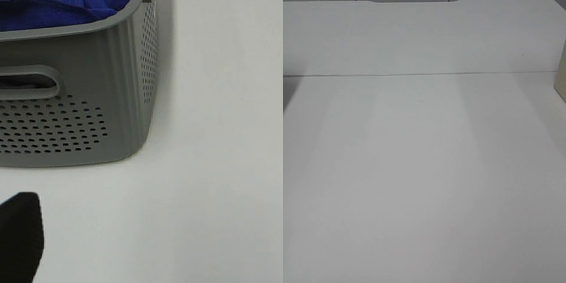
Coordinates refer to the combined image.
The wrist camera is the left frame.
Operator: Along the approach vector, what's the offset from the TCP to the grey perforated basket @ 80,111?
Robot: 23 cm
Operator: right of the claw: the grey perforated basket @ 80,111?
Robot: no
